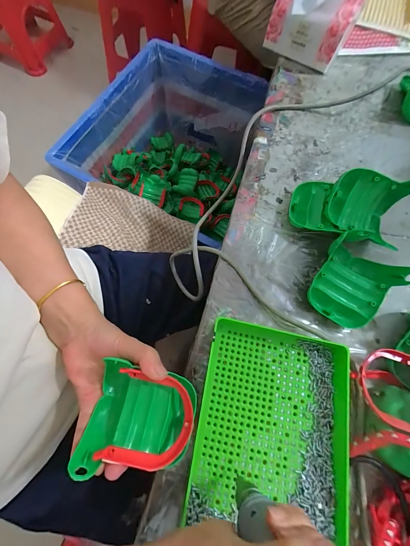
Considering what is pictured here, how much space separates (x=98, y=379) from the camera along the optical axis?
274mm

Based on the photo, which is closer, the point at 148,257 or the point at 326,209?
the point at 326,209

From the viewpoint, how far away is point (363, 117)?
1.338 feet

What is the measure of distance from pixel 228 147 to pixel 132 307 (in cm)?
79.0

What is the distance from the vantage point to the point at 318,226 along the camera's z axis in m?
0.328

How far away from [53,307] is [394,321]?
0.423 metres

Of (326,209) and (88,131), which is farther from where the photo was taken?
(88,131)

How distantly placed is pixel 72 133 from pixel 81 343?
0.698 metres

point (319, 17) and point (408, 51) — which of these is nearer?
point (319, 17)

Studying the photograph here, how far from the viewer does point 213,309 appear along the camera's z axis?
0.331 metres

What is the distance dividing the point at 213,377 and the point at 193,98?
3.214 ft

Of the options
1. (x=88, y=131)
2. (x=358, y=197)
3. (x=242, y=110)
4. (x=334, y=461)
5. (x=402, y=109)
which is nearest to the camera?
(x=334, y=461)

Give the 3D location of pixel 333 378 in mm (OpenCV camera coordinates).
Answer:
(142, 115, 297)

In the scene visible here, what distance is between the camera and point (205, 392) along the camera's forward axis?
0.970 ft

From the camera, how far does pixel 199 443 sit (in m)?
0.281

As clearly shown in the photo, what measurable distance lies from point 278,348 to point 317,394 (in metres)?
0.060

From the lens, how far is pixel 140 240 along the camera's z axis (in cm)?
60.7

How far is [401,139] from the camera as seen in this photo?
390 mm

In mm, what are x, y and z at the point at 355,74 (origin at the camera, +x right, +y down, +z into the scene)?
(255, -338, 405)

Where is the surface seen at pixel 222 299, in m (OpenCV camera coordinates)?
(0.022, 0.033, 0.333)

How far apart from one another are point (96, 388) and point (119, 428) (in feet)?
0.158

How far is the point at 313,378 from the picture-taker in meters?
0.302

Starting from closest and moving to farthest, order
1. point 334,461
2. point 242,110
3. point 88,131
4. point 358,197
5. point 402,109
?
point 334,461, point 358,197, point 402,109, point 88,131, point 242,110
